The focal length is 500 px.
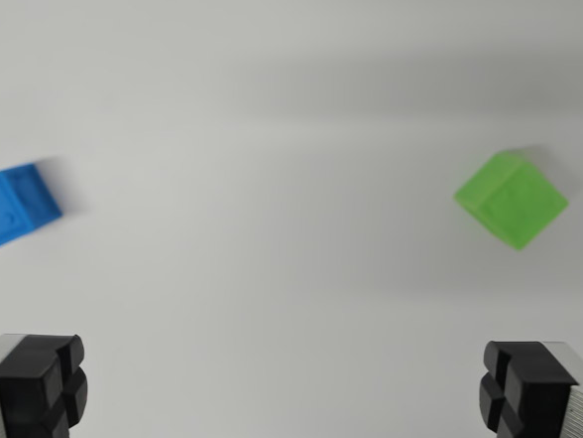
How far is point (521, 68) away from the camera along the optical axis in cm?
42.6

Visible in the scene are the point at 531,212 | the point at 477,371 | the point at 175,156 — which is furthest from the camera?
the point at 477,371

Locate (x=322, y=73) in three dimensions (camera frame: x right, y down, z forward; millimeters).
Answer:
(27, -124, 429)

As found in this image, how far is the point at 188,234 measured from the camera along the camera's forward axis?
1.512 ft

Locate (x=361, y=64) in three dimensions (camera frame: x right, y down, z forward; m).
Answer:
(0.059, -0.131, 0.427)

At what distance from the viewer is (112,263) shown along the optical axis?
18.41 inches

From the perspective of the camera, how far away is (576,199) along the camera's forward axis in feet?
1.475

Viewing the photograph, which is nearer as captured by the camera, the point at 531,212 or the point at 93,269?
the point at 531,212

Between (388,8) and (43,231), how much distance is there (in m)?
0.360

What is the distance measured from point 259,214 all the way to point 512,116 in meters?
0.236

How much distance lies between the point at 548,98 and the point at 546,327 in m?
0.212

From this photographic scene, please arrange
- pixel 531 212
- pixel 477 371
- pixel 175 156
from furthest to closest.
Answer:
pixel 477 371 > pixel 175 156 > pixel 531 212

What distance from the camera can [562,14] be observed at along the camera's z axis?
1.364ft

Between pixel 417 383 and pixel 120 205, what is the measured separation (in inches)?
13.00

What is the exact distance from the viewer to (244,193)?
0.452 meters

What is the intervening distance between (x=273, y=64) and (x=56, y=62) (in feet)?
0.602

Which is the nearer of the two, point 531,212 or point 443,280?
point 531,212

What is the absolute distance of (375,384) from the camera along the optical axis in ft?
1.620

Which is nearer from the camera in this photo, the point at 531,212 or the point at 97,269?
the point at 531,212

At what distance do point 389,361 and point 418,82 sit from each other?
261 millimetres

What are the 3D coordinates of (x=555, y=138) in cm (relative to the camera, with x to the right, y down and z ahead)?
(23.0, -7.0, 43.8)

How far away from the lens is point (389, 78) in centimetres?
42.9

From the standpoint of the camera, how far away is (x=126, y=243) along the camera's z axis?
46.3 centimetres
